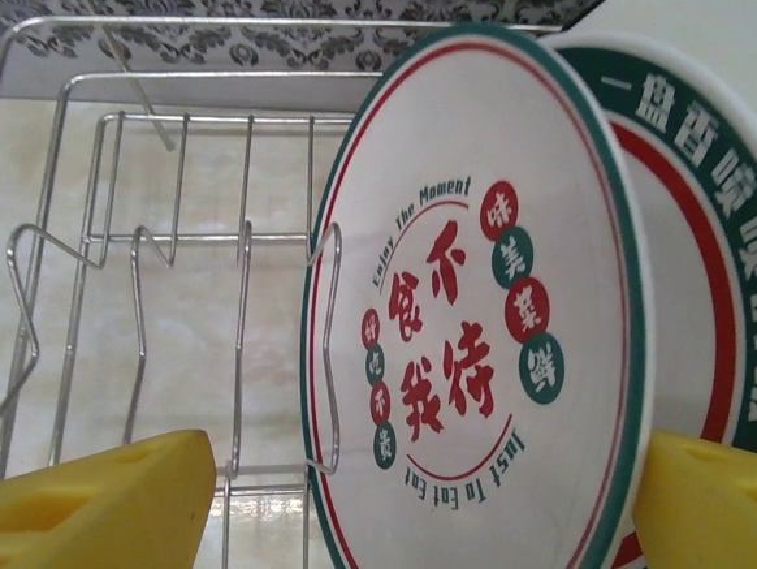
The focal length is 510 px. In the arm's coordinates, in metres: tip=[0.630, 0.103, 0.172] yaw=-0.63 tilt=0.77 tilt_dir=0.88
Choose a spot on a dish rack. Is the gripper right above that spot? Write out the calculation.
Dish rack: at (241, 237)
Going straight down, the gripper lands at: (403, 445)
Error right in the image ~ -0.080 m
Error up in the image ~ 0.098 m
Image right, in the arm's axes = (cos(yaw), sin(yaw)) = (cos(-0.63), sin(-0.63)) = (0.808, -0.589)
Image up, in the arm's axes = (-sin(yaw), cos(yaw)) = (0.589, 0.808)
Move = error right * image right + error up * image up = -0.080 * (0.808, -0.589) + 0.098 * (0.589, 0.808) = (-0.007, 0.126) m
New position = tip + move = (0.630, 0.103) + (-0.007, 0.126) = (0.623, 0.229) m
Distance to move = sqrt((-0.007)**2 + 0.126**2) = 0.126 m
Lined up (within 0.02 m)? 0.126 >= 0.02, so no
